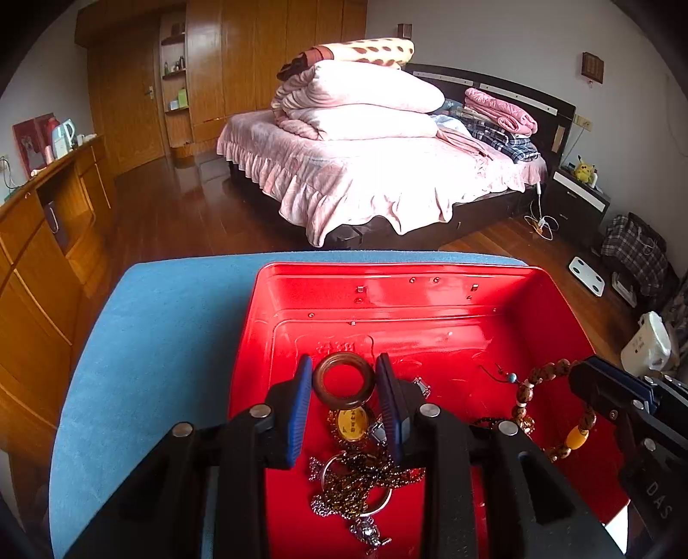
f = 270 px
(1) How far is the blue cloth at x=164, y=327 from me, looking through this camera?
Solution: It's roughly 21.3 cm from the lens.
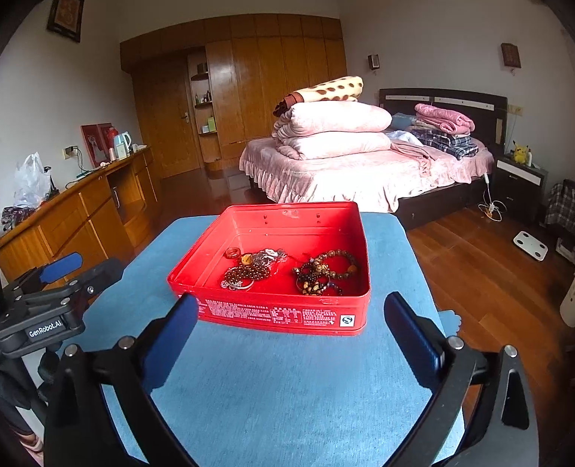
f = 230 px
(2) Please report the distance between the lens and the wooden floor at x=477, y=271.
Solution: 89.6 cm, roughly.
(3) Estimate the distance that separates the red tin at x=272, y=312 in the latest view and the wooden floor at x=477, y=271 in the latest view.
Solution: roughly 121.7 cm
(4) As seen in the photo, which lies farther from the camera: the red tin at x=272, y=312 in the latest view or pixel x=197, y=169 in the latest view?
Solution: Pixel x=197, y=169 in the latest view is more distant.
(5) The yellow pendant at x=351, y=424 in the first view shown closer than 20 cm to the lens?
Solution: Yes.
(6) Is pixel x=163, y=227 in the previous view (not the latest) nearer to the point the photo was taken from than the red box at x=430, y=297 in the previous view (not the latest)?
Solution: No.
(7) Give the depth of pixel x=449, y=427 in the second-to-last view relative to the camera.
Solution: I'd estimate 6.7 cm.
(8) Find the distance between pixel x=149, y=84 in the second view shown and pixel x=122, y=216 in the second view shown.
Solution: The distance is about 292.1 cm.
